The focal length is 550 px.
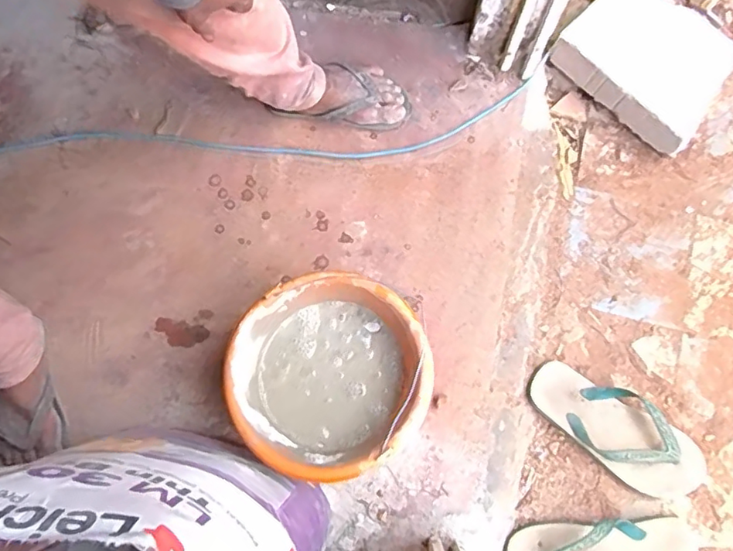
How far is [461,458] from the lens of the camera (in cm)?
83.2

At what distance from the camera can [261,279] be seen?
0.907m

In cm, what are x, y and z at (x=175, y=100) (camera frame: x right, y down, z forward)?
(-35.1, -32.3, 101.6)

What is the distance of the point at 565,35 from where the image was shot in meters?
0.925

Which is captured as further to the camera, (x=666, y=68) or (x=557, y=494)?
(x=666, y=68)

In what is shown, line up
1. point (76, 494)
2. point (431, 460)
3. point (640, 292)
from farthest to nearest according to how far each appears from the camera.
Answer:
1. point (640, 292)
2. point (431, 460)
3. point (76, 494)

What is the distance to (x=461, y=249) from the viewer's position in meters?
0.910

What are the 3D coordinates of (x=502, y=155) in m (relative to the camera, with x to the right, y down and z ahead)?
(0.234, -0.206, 0.951)

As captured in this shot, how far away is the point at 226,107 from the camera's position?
1007 mm

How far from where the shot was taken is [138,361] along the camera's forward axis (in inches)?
34.63

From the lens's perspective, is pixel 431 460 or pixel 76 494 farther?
pixel 431 460

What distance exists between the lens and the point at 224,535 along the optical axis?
1.469 ft

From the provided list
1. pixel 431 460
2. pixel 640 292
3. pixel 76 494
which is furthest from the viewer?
pixel 640 292

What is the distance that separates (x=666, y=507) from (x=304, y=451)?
1.855 feet

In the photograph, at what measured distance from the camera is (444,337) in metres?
0.879

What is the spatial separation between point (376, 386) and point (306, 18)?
0.704 meters

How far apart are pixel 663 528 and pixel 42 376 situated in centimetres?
97.5

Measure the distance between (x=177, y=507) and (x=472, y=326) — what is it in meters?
0.556

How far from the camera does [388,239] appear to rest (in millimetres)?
915

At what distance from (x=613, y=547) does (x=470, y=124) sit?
70.0cm

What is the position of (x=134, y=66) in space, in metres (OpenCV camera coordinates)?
(-0.437, -0.393, 1.037)

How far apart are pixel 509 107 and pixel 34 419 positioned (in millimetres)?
915
